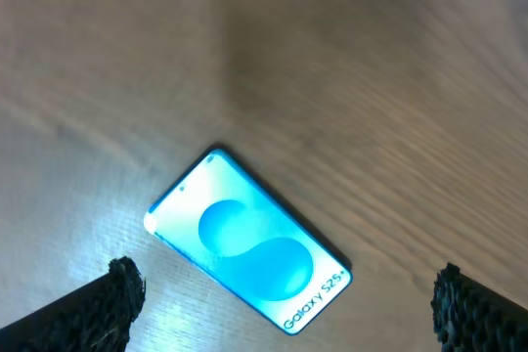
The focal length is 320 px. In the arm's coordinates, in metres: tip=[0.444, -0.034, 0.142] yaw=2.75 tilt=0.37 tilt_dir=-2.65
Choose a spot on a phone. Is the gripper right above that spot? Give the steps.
Phone: at (220, 218)
Going straight down, the gripper lands at: (239, 189)
Offset right in the image ≈ -0.014 m
Offset up in the image ≈ -0.022 m
Image right, in the arm's axes = (cos(yaw), sin(yaw)) = (cos(2.75), sin(2.75)) = (-0.924, 0.382)
Image up, in the arm's axes = (-sin(yaw), cos(yaw)) = (-0.382, -0.924)
Move = offset right * image right + offset up * image up = -0.014 * (-0.924, 0.382) + (-0.022) * (-0.382, -0.924) = (0.021, 0.015) m
Target = tip + move = (0.444, -0.034) + (0.021, 0.015) = (0.465, -0.019) m
Distance to move = sqrt(0.021^2 + 0.015^2) = 0.026 m
Lined up (within 0.02 m)? 0.026 >= 0.02, so no
